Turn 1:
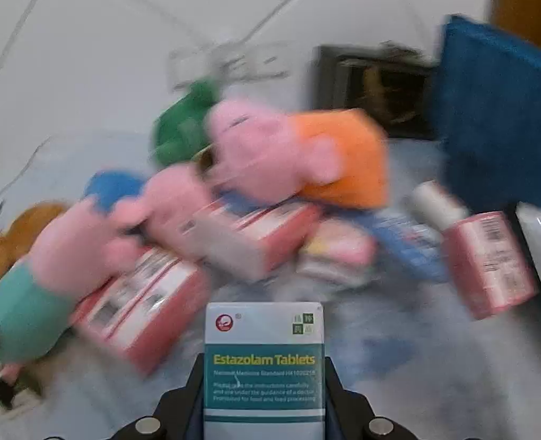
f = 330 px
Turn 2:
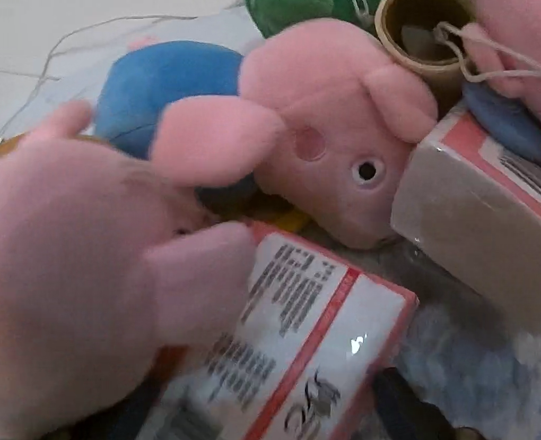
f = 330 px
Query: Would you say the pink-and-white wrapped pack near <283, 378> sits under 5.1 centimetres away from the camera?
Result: no
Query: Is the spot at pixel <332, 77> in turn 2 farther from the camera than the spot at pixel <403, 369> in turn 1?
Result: no
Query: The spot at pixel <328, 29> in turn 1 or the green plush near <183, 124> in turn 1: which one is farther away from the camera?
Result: the spot at pixel <328, 29> in turn 1
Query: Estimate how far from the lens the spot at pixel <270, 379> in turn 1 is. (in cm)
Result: 9.0 centimetres
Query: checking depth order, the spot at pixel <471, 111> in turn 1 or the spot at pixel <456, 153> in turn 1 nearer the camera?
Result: the spot at pixel <471, 111> in turn 1
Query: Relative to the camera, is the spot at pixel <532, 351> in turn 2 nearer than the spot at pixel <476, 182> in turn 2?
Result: no
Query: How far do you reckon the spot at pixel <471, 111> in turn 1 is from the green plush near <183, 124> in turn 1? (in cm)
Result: 40.5 centimetres
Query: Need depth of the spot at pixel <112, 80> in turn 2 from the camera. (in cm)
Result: 16.0 centimetres
